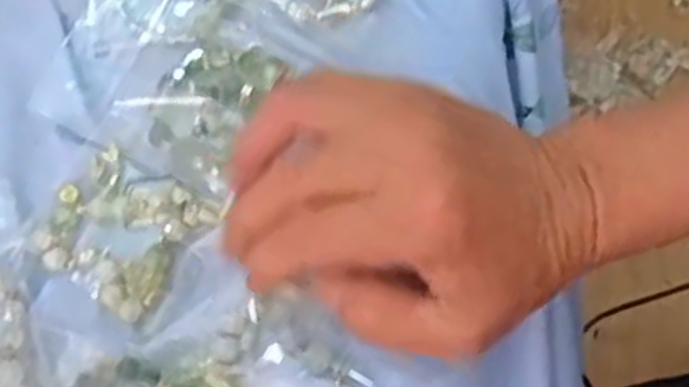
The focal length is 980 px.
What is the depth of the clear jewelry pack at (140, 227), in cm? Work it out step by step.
Endpoints: (220, 188), (127, 324)
Real size ≈ 6.4 cm
Size in the image = √((220 - 127)² + (324 - 188)²) = 165 px
Depth = focal length × real size / size in the image = 980 × 6.4 / 165 = 38.0 cm
